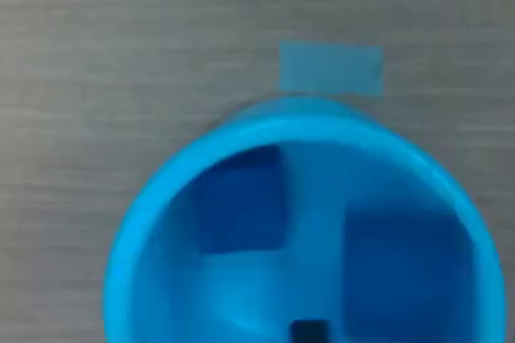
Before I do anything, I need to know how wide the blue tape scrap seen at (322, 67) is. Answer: about 1.6 centimetres
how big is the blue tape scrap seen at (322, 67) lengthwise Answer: about 3.3 centimetres
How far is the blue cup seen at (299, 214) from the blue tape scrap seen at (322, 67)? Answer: about 4.9 centimetres
